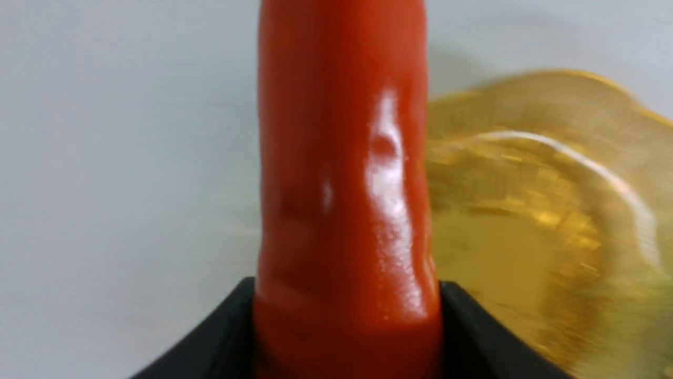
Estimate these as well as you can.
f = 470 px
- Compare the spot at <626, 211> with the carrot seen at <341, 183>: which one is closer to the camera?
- the carrot seen at <341, 183>
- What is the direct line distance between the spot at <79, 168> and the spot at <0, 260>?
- roughly 6 cm
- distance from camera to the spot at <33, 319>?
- roughly 23 cm
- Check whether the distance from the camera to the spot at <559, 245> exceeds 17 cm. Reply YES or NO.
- YES
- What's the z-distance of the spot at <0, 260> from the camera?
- roughly 22 cm
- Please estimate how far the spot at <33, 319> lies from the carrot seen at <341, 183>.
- roughly 22 cm
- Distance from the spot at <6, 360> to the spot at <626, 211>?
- roughly 33 cm
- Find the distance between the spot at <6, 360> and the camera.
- roughly 23 cm
